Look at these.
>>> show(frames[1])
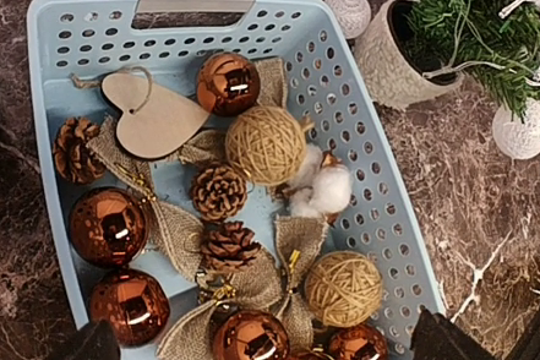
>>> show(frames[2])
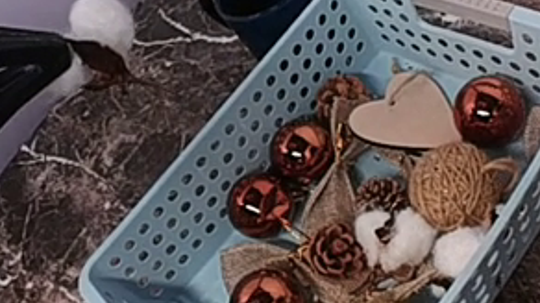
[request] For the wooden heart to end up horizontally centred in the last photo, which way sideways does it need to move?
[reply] Left
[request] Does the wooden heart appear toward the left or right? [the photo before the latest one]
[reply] Left
